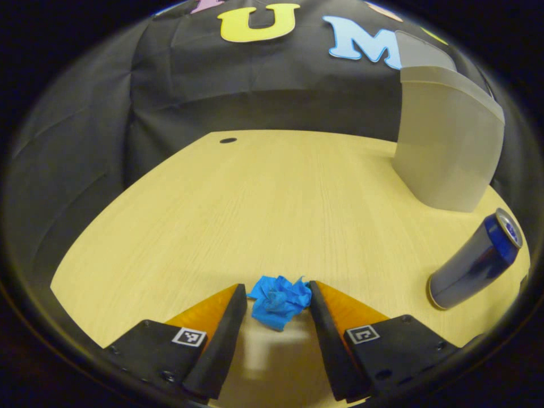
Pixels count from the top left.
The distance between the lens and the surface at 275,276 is 170 mm.
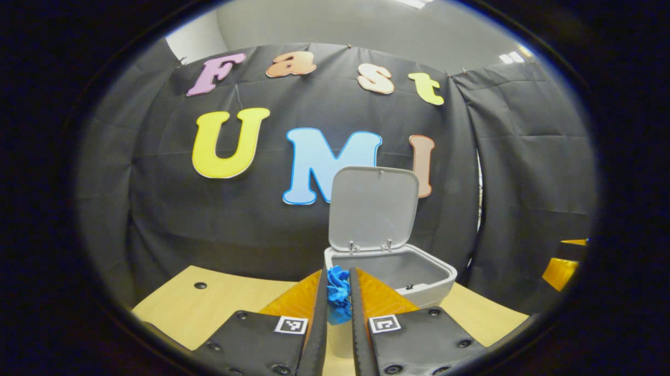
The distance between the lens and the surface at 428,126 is 770 mm.
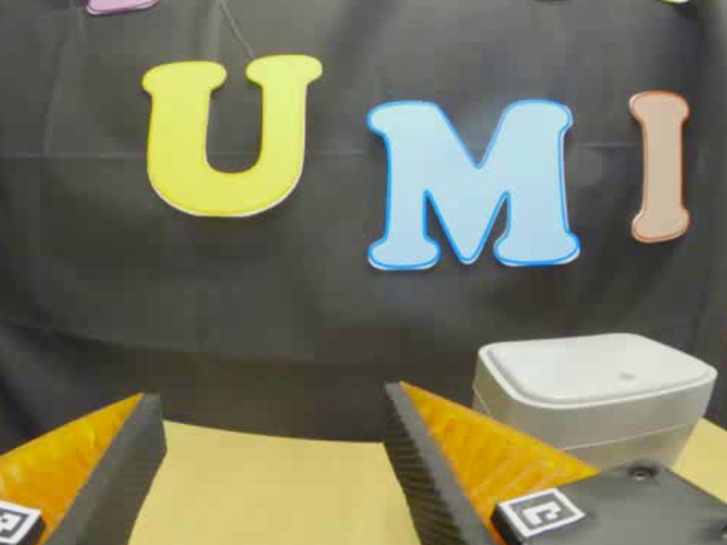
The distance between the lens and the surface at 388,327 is 857 mm.
